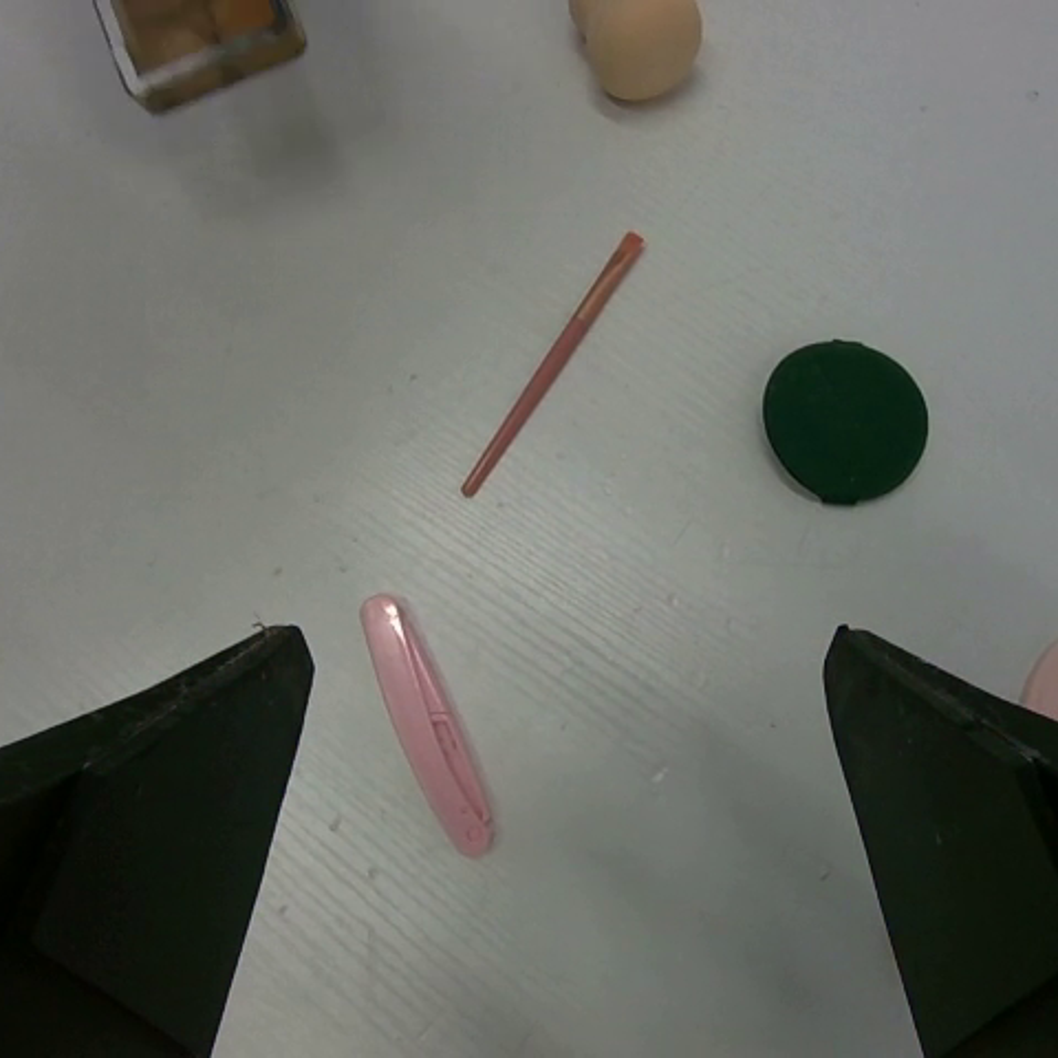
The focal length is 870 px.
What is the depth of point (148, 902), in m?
0.10
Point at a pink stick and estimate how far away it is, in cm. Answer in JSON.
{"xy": [426, 721], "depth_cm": 24.9}
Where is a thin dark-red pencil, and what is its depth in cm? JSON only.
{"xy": [552, 364], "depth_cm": 27.7}
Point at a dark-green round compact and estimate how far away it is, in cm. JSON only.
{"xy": [847, 419], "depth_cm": 26.5}
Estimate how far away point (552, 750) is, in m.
0.25
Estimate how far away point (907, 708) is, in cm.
11.2
